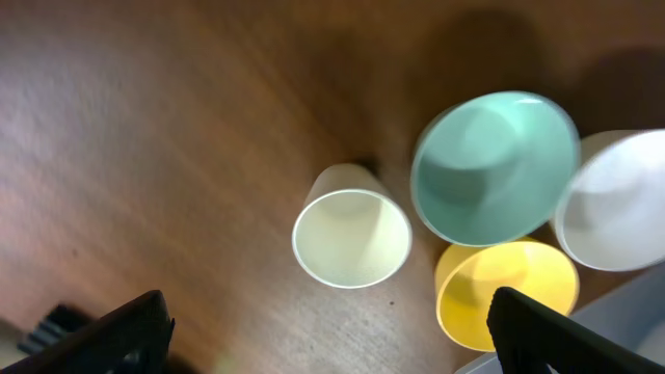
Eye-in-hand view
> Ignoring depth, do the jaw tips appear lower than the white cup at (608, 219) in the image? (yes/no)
Yes.
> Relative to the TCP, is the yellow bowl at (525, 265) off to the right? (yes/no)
yes
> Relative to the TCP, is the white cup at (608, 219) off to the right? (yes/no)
yes
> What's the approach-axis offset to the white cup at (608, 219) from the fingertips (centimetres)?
19.8 cm.
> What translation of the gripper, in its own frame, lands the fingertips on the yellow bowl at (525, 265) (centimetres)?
Right: 19.0 cm, down: 14.3 cm and forward: 19.5 cm.
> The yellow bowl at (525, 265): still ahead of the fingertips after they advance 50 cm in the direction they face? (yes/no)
no
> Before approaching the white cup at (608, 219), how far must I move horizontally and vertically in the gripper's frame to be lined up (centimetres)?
Right: 25.8 cm and down: 9.2 cm.
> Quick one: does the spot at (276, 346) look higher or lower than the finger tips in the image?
Lower.
